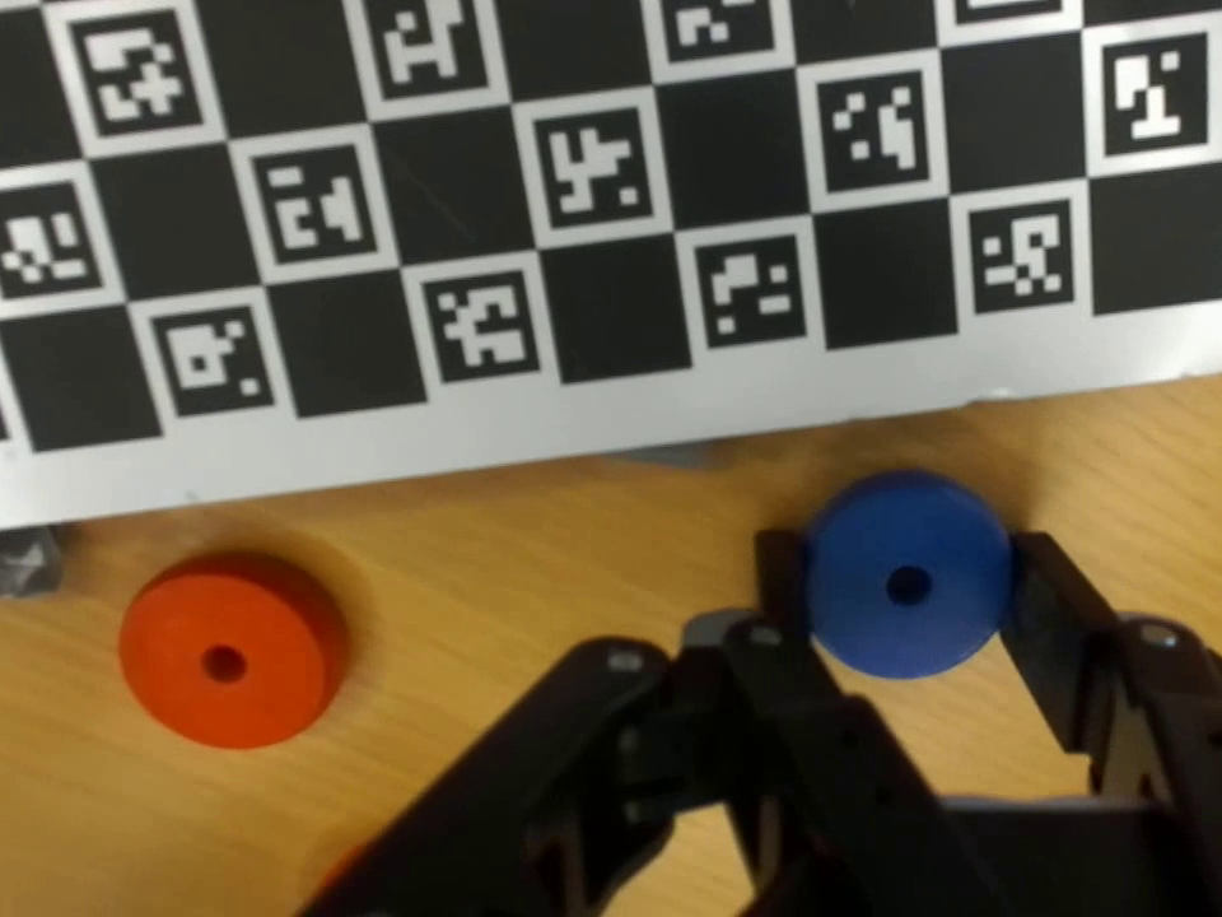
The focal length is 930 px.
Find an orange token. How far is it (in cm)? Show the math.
Location: (224, 696)
Edge pixels: (234, 550), (234, 749)
Size in pixels = 749 - 550 = 199 px
Real size ≈ 3.7 cm
Distance = focal length × real size / size in pixels = 930 × 3.7 / 199 = 17.3 cm
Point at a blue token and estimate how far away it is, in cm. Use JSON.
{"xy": [909, 541], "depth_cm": 15.9}
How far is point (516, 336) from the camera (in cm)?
13.8
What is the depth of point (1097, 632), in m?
0.130
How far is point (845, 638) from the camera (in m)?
0.163
